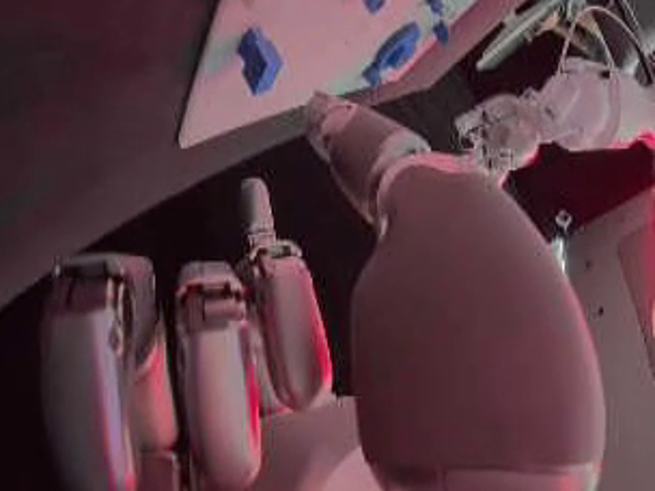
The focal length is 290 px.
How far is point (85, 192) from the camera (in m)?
0.155
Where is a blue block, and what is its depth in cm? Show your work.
Pixel: (259, 57)
Endpoints: (246, 35), (271, 85)
Size in pixels = √((271 - 246)² + (85 - 35)²) = 56 px
True size ≈ 2.8 cm
Distance = focal length · true size / size in pixels = 290 · 2.8 / 56 = 14.5 cm
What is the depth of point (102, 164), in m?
0.150
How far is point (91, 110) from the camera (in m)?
0.113
